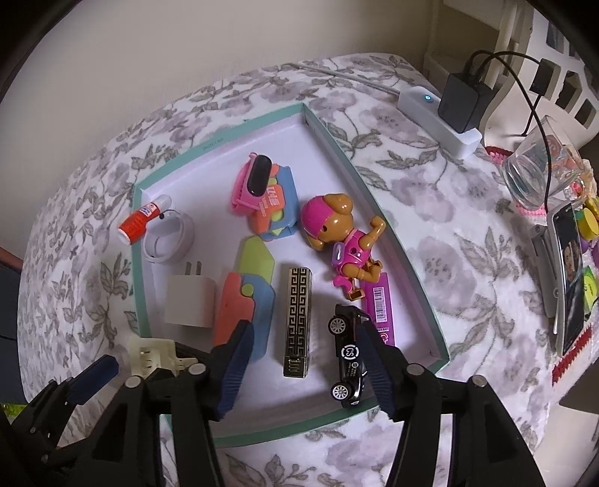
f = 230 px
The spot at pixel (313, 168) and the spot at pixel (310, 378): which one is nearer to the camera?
the spot at pixel (310, 378)

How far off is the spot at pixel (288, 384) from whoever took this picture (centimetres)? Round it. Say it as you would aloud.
sixteen centimetres

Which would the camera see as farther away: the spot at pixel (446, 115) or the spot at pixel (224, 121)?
the spot at pixel (224, 121)

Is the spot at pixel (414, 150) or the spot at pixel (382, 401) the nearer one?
the spot at pixel (382, 401)

